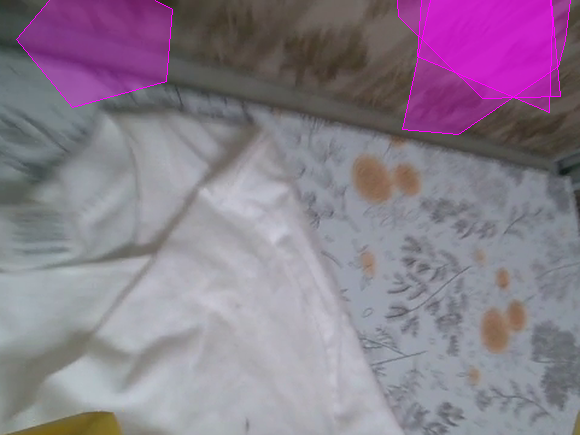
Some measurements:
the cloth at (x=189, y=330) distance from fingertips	18.2 cm
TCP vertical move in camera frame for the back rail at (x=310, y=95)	up
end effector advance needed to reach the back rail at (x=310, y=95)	30.5 cm
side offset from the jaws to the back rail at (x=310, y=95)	left 2.4 cm
